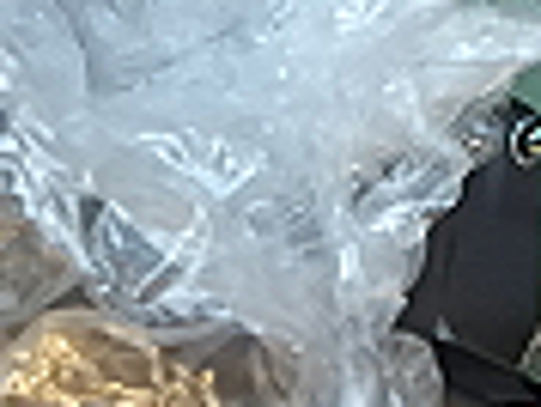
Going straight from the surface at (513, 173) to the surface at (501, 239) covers 0.07 metres.
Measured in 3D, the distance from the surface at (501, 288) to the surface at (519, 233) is 0.06 metres.
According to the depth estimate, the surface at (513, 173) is 0.63 metres from the camera.
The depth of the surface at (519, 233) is 0.64 metres.
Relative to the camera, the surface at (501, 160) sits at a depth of 0.62 metres.
